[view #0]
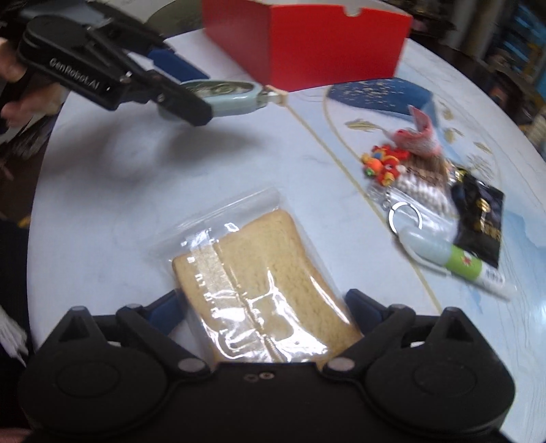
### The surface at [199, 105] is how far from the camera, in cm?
14.0 centimeters

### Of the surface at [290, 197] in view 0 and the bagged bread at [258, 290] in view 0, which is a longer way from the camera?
the surface at [290, 197] in view 0

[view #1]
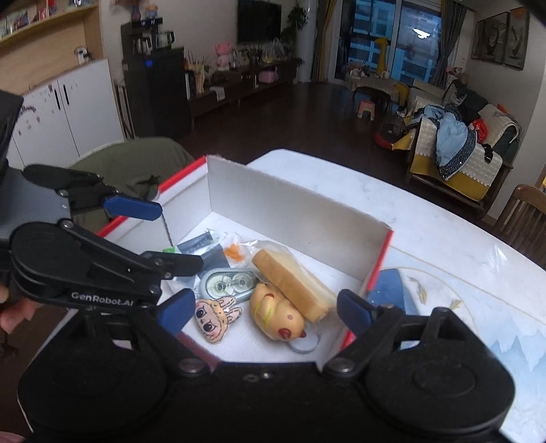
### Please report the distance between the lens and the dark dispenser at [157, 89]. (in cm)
171.7 centimeters

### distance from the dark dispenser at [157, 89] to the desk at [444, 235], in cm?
217.1 centimeters

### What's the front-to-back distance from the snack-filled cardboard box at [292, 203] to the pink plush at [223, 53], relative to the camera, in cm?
218.1 centimeters

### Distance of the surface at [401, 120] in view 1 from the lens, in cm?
216.4 centimeters

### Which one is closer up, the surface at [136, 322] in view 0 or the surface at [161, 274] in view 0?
the surface at [136, 322] in view 0

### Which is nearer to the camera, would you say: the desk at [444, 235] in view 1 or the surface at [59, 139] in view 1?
the desk at [444, 235] in view 1

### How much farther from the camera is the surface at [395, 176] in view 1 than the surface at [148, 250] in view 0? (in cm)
171.5 centimeters

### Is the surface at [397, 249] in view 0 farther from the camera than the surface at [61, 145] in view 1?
no

